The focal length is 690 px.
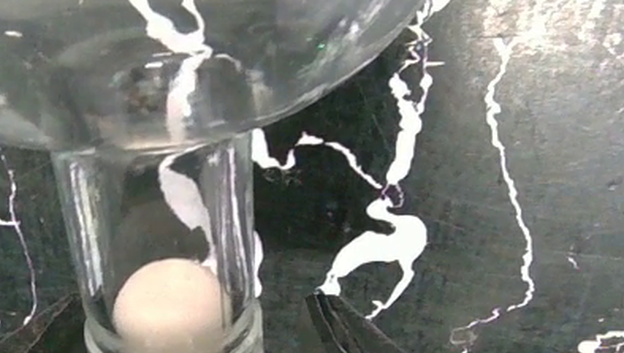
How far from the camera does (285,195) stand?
0.545ft

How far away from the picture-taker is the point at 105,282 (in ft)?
0.435

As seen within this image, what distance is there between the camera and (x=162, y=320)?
0.130m

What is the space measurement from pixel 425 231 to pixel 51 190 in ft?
0.309

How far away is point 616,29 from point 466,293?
7.0cm

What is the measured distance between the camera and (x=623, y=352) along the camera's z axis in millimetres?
180

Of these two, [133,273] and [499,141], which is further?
[499,141]

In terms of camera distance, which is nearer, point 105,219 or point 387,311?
point 105,219

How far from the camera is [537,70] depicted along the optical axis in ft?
0.482

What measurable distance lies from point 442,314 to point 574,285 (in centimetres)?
3.2

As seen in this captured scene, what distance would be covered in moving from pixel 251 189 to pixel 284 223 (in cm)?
2.0

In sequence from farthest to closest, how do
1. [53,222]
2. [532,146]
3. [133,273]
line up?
[53,222] > [532,146] > [133,273]

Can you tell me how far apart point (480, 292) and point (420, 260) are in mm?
18

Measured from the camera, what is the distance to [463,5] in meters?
0.142

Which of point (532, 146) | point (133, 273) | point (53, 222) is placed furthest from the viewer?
point (53, 222)

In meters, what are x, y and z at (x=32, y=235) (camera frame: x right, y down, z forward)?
(-0.076, 0.016, 0.178)

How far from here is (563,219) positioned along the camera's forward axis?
163mm

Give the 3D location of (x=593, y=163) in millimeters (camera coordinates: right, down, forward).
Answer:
(60, -2, 156)

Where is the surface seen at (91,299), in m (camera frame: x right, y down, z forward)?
(-0.045, 0.025, 0.134)

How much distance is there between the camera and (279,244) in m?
0.173

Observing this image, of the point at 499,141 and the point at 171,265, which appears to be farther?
the point at 499,141

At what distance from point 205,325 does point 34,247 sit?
74 mm

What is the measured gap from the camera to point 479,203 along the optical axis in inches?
6.41
